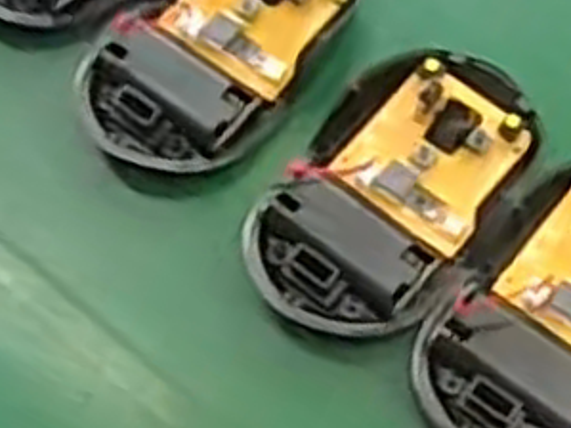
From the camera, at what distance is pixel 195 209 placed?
15.80 inches

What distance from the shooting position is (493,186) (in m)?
0.39

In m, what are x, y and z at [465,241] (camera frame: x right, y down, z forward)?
(0.051, 0.008, 0.379)

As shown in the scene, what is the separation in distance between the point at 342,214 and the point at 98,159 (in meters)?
0.08

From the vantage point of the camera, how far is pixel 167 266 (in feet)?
1.29

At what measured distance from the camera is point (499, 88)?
395mm

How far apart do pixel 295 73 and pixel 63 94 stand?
70mm

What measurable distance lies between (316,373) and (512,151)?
0.09m

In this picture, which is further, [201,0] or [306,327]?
[201,0]

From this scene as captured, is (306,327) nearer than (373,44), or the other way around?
(306,327)

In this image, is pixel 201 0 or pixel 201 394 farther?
pixel 201 0

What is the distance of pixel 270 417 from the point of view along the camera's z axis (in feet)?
1.24

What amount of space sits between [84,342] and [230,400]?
1.77 inches

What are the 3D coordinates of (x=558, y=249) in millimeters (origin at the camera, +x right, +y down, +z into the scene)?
(77, 10, 375)

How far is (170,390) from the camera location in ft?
1.25

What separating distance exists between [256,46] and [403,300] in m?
0.09

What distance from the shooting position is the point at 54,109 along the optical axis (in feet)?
1.35

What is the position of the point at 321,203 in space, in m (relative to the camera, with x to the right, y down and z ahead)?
(0.010, -0.003, 0.379)

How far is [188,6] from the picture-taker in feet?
1.37

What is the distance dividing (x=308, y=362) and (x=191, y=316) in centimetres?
3.7

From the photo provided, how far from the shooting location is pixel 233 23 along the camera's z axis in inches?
16.34
